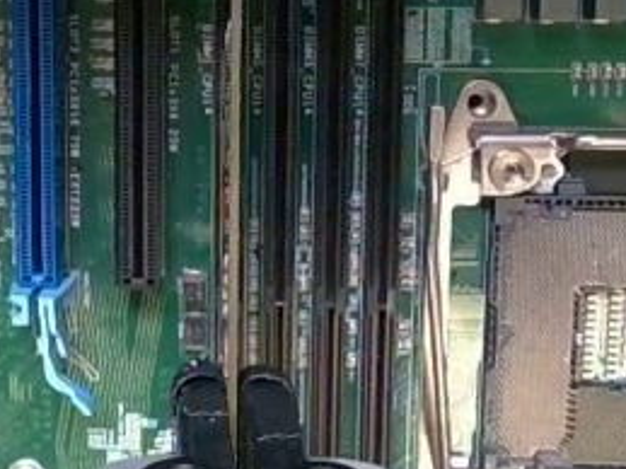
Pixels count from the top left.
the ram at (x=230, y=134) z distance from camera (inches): 7.5
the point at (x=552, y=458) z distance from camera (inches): 8.4
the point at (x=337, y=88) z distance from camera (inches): 7.5
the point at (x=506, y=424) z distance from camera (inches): 8.3
